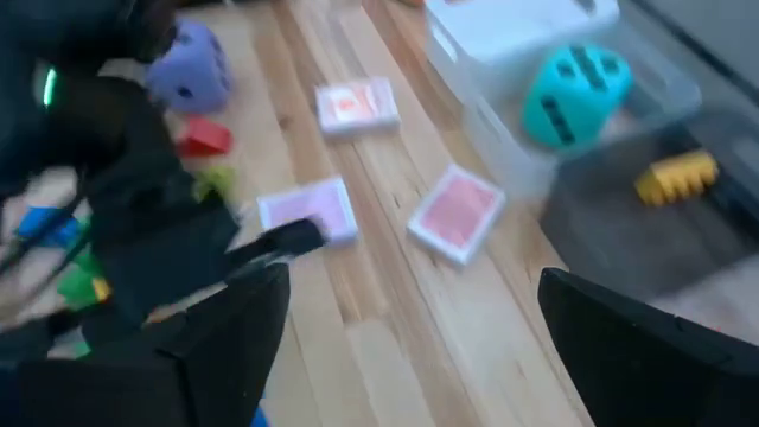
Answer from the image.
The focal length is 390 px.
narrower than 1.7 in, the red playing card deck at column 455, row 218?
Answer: No
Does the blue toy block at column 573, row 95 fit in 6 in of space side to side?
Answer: Yes
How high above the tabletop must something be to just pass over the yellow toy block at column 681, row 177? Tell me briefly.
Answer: Its top is 1.5 in up.
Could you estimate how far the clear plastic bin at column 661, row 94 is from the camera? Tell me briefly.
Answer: Roughly 15.8 in.
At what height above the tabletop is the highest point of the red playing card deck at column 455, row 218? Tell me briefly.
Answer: Its top is 0.7 in up.
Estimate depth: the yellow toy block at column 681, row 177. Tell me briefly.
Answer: Approximately 14.8 in.
